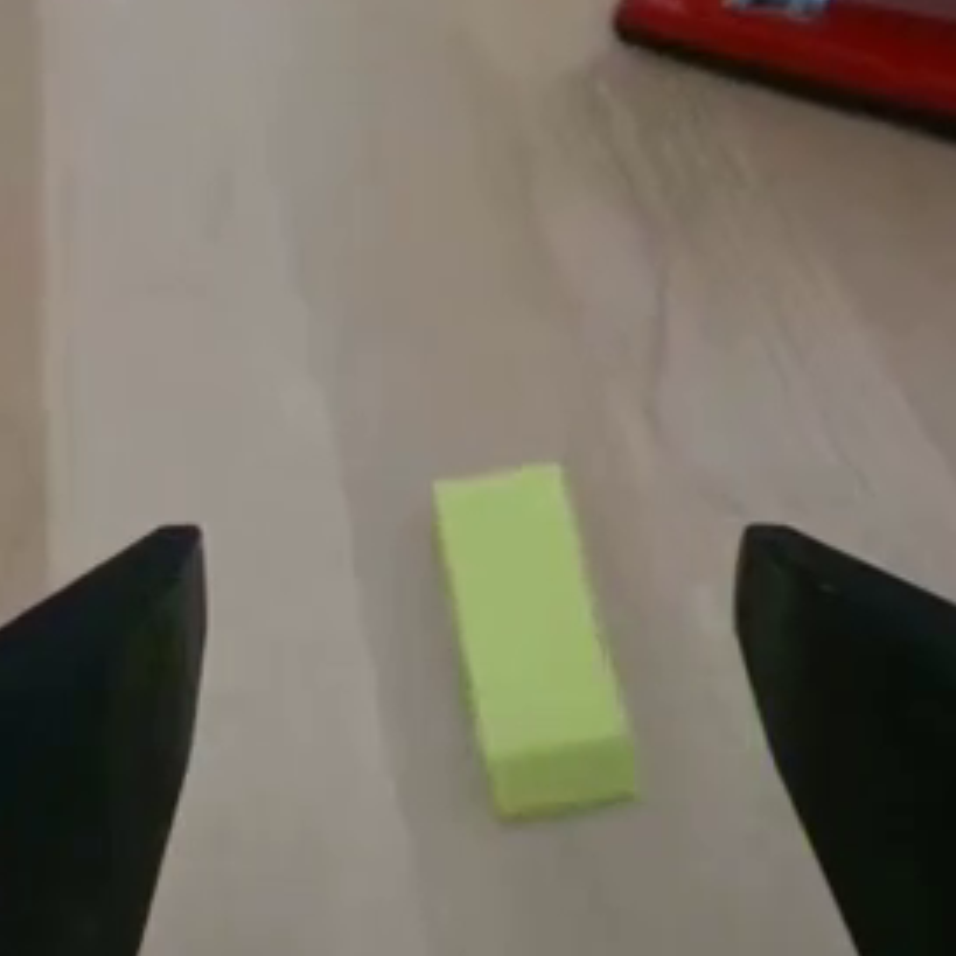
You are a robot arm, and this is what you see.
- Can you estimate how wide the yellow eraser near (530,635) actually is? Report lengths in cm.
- 2.0 cm
